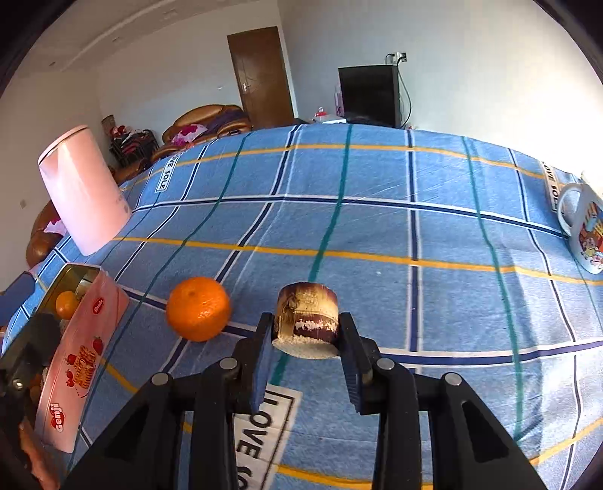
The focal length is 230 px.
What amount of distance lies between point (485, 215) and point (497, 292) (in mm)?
105

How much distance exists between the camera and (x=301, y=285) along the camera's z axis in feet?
0.373

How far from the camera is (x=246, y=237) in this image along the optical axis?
8.89 inches

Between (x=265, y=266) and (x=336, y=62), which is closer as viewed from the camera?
(x=265, y=266)

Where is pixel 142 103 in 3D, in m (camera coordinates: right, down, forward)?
(-2.795, -2.702, 2.548)

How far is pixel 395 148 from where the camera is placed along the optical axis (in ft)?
0.789

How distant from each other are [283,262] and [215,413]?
14.8cm

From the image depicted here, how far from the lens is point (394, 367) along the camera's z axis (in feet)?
0.237

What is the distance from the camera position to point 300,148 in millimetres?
275

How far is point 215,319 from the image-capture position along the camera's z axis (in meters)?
0.138

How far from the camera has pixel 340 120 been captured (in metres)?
1.770

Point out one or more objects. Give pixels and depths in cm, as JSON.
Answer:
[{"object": "orange", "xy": [198, 308], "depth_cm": 13.4}]

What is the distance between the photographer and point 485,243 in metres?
0.169

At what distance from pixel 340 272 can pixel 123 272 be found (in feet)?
0.847

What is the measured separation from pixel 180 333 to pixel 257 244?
109 mm

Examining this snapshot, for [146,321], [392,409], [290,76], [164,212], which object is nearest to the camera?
[392,409]

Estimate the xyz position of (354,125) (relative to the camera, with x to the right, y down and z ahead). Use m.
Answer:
(0.066, -0.179, 0.267)
